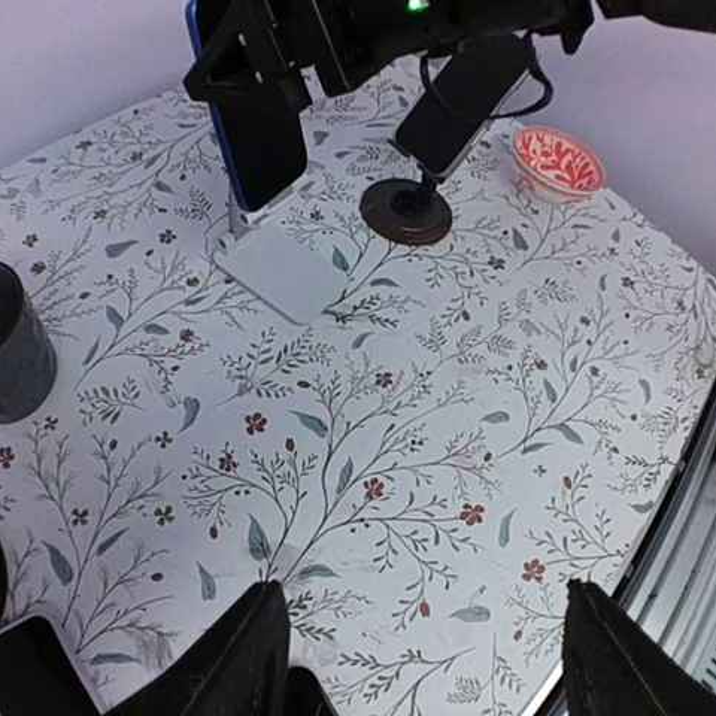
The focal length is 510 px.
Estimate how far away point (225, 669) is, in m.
0.06
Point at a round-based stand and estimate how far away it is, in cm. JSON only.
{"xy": [403, 209], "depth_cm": 48.4}
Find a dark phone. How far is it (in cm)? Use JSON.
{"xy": [476, 81], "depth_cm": 39.8}
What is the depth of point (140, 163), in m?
0.45
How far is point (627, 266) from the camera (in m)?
0.55
